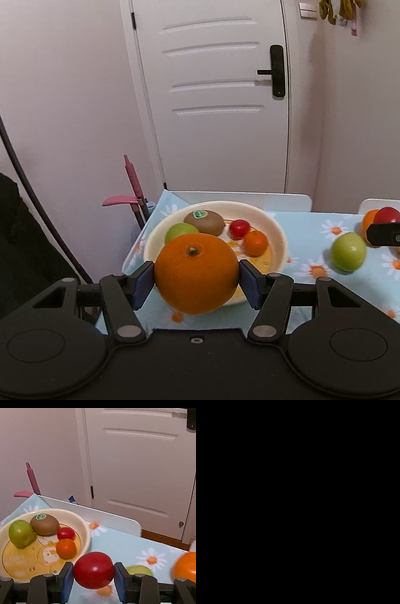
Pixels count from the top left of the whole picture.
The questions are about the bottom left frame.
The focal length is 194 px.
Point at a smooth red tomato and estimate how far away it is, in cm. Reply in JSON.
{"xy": [93, 570], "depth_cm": 12.8}
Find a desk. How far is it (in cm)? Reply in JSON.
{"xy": [141, 548], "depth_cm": 35.5}
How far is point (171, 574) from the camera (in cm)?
30.1
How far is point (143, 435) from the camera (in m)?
1.073
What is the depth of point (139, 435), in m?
1.087
